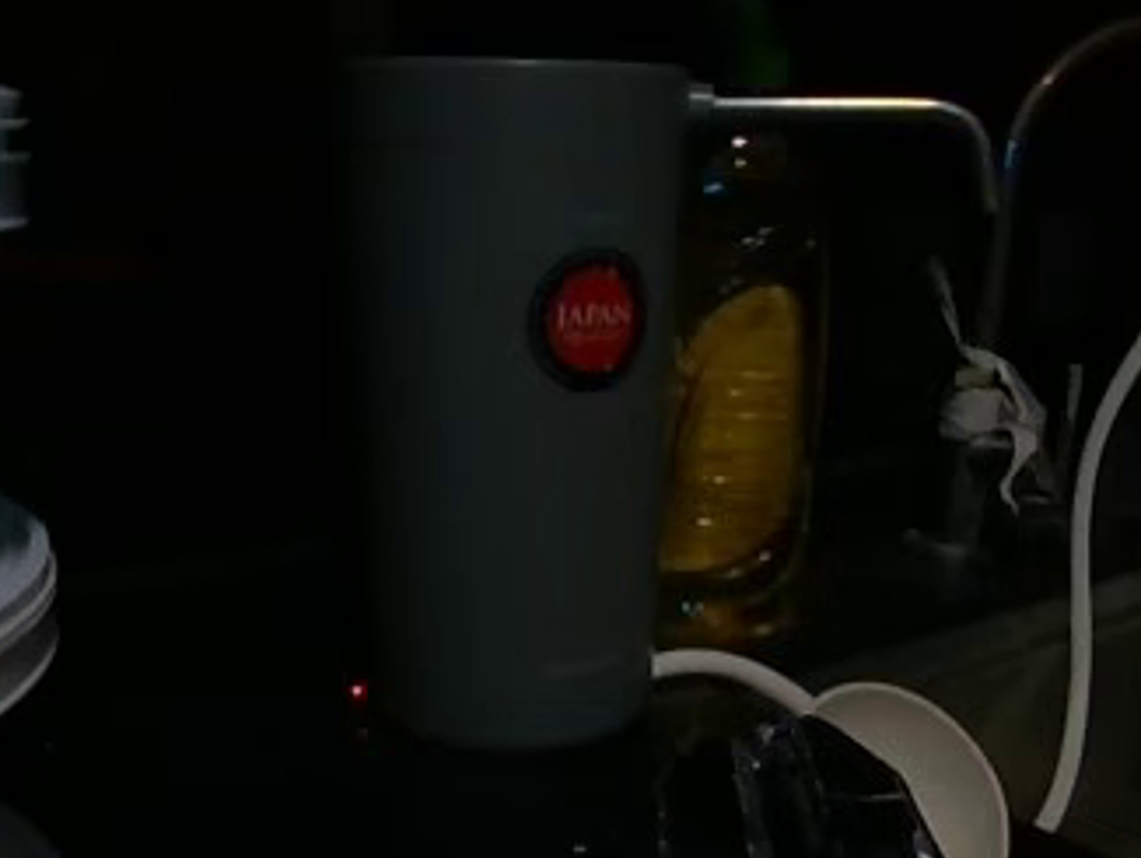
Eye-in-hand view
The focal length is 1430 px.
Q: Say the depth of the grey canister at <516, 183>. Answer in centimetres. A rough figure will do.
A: 45 centimetres
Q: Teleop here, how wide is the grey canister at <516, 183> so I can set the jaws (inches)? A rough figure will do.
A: 4 inches
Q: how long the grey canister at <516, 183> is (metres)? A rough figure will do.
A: 0.23 metres
